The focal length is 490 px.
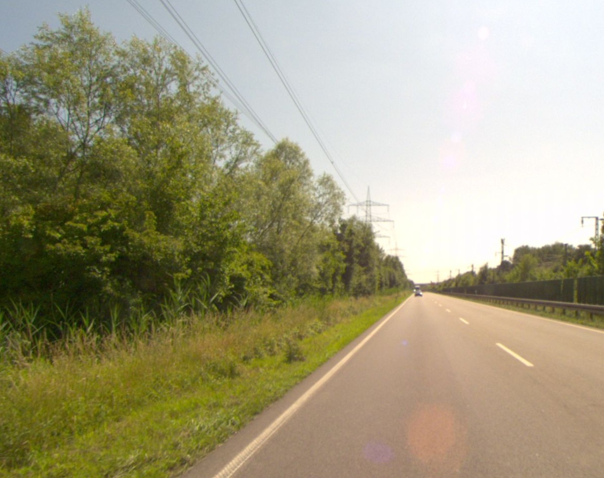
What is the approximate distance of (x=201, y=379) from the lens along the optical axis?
9.50m

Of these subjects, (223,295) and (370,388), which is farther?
(223,295)

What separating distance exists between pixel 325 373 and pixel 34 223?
887cm

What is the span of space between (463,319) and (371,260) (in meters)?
38.9

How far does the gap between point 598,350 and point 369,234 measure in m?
52.9

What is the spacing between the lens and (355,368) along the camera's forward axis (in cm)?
1025

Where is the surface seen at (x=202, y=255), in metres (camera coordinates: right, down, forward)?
(-2.72, 0.56, 15.48)

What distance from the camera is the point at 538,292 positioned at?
91.3 feet

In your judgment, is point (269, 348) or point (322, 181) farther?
point (322, 181)

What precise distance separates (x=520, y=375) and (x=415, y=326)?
38.8ft

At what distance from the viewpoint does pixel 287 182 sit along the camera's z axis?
2564cm

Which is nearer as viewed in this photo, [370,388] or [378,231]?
[370,388]

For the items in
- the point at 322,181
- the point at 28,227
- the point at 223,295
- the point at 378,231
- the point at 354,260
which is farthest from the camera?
the point at 378,231

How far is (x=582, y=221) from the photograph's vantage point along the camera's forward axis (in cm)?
4142

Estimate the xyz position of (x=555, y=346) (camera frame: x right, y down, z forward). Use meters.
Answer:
(6.73, 2.81, 11.71)

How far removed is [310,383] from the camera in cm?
888

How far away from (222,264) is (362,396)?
985 centimetres

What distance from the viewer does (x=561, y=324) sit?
1796cm

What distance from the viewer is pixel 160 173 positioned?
15766 millimetres

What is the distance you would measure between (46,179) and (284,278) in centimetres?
1045

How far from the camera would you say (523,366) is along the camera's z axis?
9.11 m

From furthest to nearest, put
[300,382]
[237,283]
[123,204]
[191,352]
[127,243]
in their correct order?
1. [237,283]
2. [123,204]
3. [127,243]
4. [191,352]
5. [300,382]

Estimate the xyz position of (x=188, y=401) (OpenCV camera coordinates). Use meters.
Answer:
(-1.83, 2.74, 8.65)
